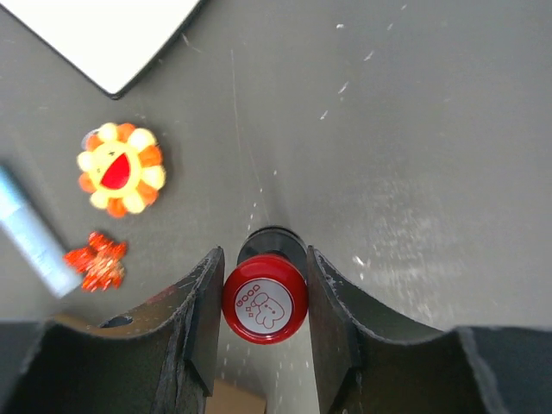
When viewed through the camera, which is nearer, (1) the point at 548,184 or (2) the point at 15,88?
(1) the point at 548,184

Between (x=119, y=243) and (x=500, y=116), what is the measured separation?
287mm

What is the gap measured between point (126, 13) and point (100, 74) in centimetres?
4.6

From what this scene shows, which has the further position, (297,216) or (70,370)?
(297,216)

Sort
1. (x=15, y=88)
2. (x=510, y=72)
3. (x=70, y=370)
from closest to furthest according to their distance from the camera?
(x=70, y=370) → (x=510, y=72) → (x=15, y=88)

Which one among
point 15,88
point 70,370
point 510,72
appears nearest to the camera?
point 70,370

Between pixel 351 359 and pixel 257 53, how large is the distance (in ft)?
0.730

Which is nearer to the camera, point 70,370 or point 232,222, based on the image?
point 70,370

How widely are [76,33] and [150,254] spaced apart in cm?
16.5

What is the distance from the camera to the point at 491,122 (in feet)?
0.740

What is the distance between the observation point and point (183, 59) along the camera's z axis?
24.4 cm

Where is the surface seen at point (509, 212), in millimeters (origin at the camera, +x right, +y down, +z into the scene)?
(160, 2, 229)

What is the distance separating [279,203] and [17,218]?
0.645 ft

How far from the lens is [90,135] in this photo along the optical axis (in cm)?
24.4

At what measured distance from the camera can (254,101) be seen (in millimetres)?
241

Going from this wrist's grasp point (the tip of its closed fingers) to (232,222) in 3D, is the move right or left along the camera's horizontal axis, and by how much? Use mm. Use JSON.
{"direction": "left", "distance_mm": 28}

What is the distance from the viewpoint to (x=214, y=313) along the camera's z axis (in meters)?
0.113

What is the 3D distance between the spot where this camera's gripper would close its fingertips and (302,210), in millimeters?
99

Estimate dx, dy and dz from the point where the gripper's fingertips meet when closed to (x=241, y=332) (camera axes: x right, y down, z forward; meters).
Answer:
(-0.009, 0.027, -0.018)

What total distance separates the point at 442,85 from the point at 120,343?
0.248m

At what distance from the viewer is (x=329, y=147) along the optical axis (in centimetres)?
23.8

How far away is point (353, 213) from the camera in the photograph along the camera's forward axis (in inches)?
9.43

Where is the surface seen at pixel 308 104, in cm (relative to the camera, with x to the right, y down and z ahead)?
(2.3, -7.4, 23.7)

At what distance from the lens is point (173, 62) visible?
24.5cm

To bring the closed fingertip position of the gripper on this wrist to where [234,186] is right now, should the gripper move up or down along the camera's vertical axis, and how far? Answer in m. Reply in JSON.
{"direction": "up", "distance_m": 0.037}

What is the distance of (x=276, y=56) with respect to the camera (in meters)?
0.237

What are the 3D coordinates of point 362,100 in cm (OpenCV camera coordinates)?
(6.0, -7.6, 23.3)
